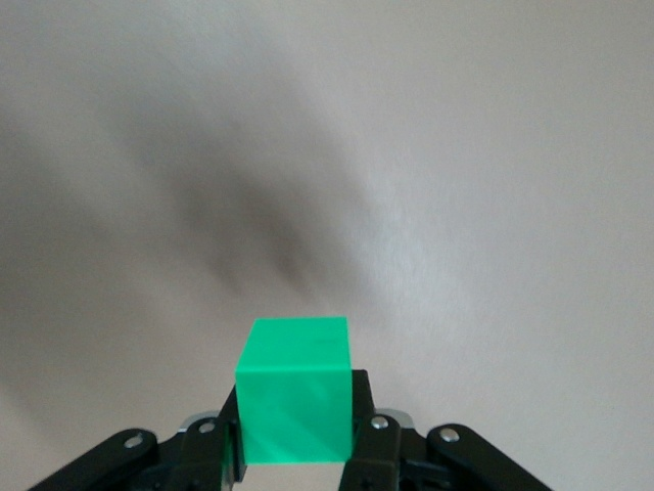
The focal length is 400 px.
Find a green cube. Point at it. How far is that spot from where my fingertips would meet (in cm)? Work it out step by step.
Where the fingertips would meet: pixel (303, 391), depth: about 16.4 cm
Green cube: pixel (293, 368), depth: about 12.0 cm
Forward = object depth - fingertip depth = 12.0 - 16.4 = -4.4 cm
Right of the fingertips: about 0.0 cm
Down from the fingertips: about -2.3 cm
Total distance = sqrt(forward^2 + right^2 + down^2) = sqrt((-4.4)^2 + 0.0^2 + (-2.3)^2) = 5.0 cm
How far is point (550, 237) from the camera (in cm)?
24.6
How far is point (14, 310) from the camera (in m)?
0.252
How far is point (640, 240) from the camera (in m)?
0.246
